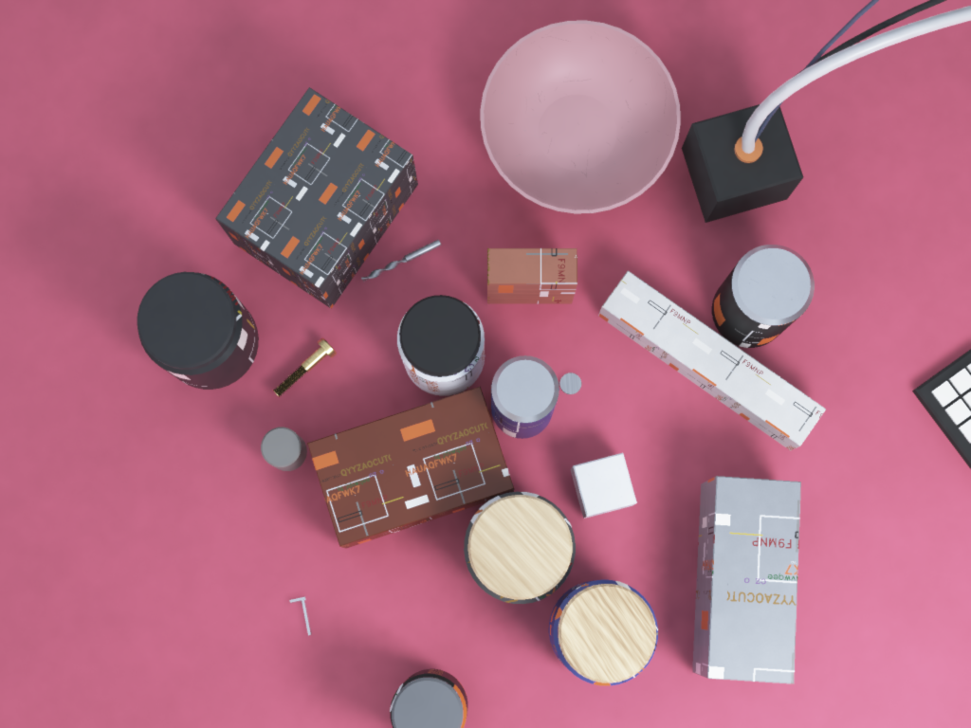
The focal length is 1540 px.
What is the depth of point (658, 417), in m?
1.33
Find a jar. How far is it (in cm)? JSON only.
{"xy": [603, 631], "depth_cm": 118.6}
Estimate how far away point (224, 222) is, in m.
1.26
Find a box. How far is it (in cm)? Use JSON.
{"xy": [411, 467], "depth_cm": 127.2}
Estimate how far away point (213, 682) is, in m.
1.30
